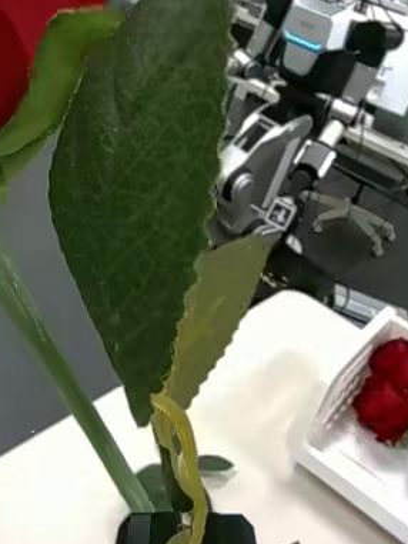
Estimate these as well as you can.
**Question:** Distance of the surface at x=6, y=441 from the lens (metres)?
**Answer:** Maybe 1.5m.

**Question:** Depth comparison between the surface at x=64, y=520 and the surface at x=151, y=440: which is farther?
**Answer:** The surface at x=151, y=440 is farther.

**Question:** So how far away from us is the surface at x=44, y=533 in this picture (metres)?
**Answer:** It's 0.5m away.

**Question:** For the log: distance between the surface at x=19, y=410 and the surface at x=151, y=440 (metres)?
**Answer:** Just about 1.2m.

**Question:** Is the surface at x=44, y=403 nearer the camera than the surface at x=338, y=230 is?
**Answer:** Yes.

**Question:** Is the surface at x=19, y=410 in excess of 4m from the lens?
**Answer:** No.

